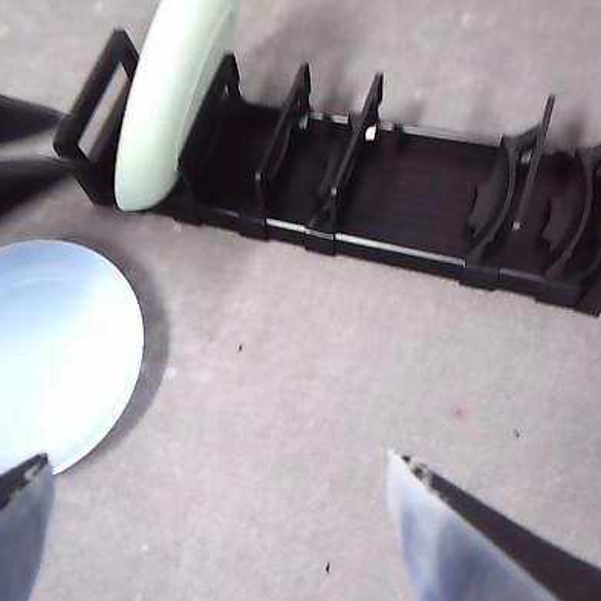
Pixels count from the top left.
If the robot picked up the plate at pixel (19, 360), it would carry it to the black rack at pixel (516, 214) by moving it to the right in the frame.
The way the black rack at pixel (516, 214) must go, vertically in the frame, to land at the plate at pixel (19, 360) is down.
